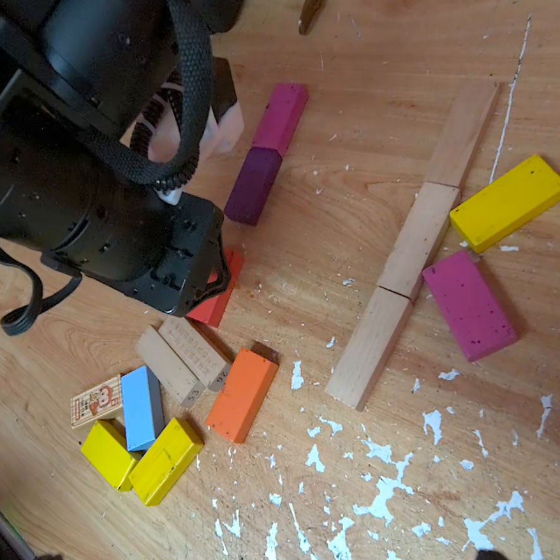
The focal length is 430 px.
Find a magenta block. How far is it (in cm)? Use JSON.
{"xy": [280, 117], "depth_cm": 37.3}
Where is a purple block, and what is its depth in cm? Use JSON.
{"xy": [481, 327], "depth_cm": 25.3}
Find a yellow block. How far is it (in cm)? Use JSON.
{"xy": [532, 189], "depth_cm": 26.4}
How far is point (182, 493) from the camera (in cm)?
32.7
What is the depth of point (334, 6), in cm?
39.7
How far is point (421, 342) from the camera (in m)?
0.28
